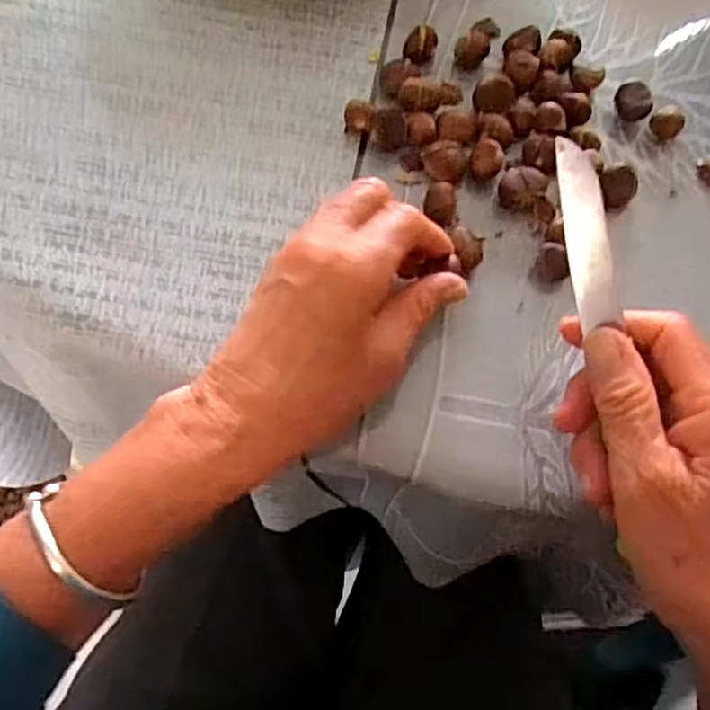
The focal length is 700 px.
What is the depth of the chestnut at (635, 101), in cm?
40.6
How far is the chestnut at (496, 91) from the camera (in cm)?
39.6
